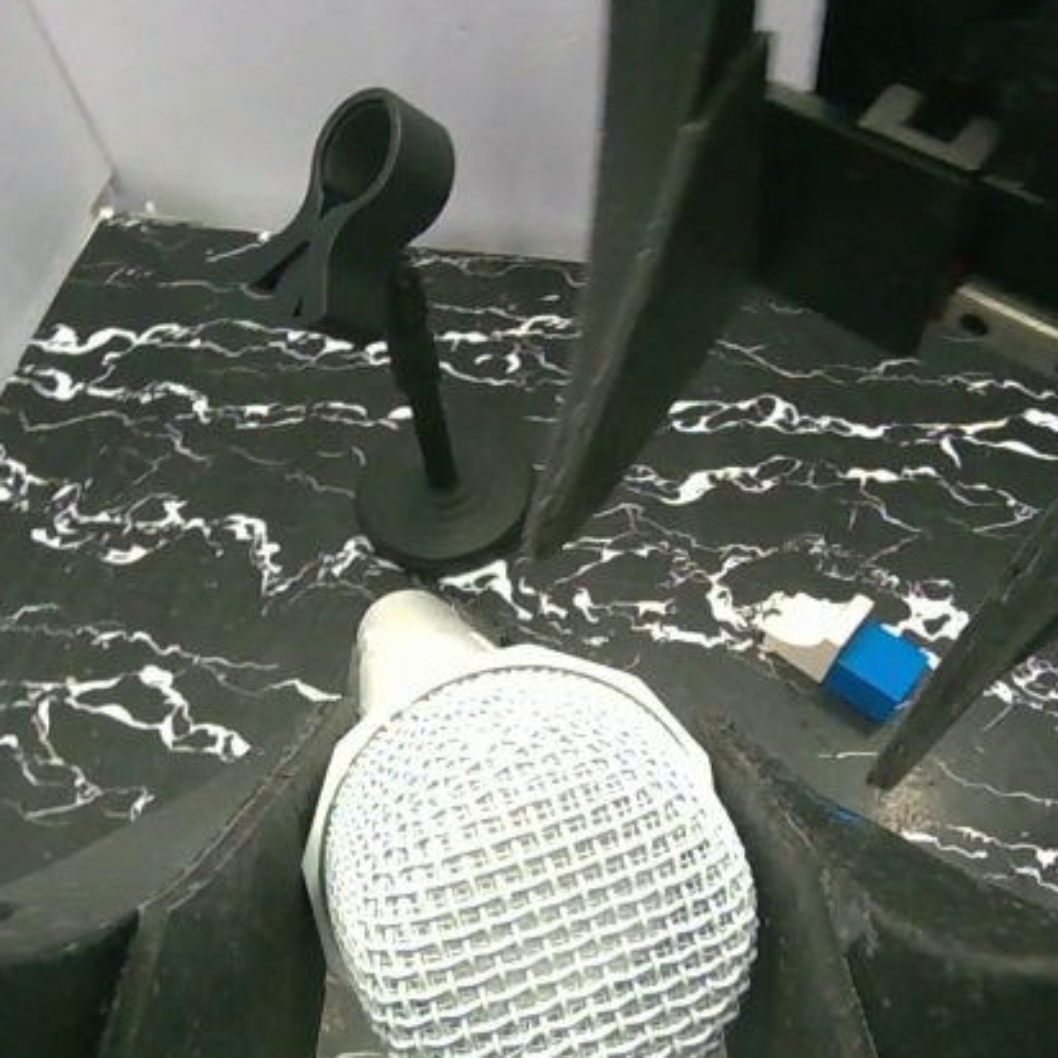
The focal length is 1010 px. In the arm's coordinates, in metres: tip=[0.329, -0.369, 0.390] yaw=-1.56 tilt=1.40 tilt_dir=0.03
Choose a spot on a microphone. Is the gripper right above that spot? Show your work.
Microphone: at (527, 869)
Where the gripper would land: (569, 1043)
Gap right in the image ≈ 0.005 m, ignoring height (the point only appears left of the landing spot because of the viewpoint)
Gap up in the image ≈ -0.033 m, ignoring height (the point only appears above the landing spot because of the viewpoint)
Image right, in the arm's axes = (cos(yaw), sin(yaw)) = (cos(-1.56), sin(-1.56)) = (0.011, -1.000)
Image up, in the arm's axes = (-sin(yaw), cos(yaw)) = (1.000, 0.011)
Move = gap right × image right + gap up × image up = 0.005 × (0.011, -1.000) + (-0.033) × (1.000, 0.011) = (-0.033, -0.005) m
New position = tip + move = (0.329, -0.369) + (-0.033, -0.005) = (0.296, -0.374) m
Distance to move = √((-0.033)² + (-0.005)²) = 0.033 m
Lined up (within 0.02 m)? 0.033 ≥ 0.02, so no
